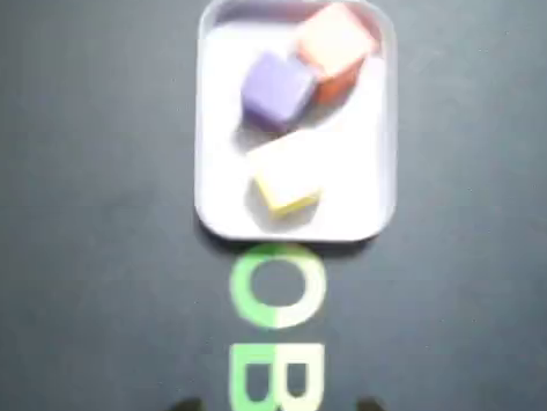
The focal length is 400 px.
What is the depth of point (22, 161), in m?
0.161
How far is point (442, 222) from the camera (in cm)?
18.2
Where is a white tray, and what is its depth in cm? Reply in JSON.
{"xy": [381, 139], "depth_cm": 18.5}
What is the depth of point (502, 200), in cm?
18.6
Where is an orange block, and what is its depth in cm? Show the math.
Position in the image: (333, 41)
Edges: (309, 17), (355, 82)
Apparent size = sqrt((355 - 309)**2 + (82 - 17)**2) = 80 px
True size ~ 3.3 cm
Distance from the camera = focal length * true size / apparent size = 400 * 3.3 / 80 = 16.5 cm
